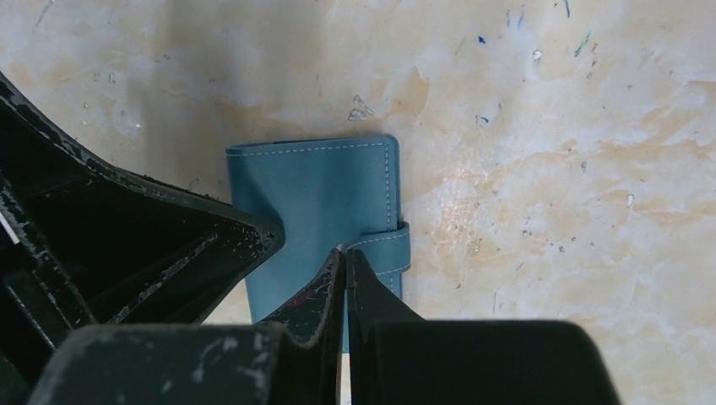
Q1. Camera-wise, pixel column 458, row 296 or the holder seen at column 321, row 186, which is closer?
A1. The holder seen at column 321, row 186.

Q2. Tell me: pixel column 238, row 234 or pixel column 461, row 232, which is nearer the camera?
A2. Pixel column 238, row 234.

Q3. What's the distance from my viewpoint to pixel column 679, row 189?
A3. Roughly 17.6 centimeters.

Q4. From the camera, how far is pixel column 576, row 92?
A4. Roughly 16.5 centimeters.

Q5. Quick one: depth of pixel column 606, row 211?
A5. Roughly 17.9 centimeters.

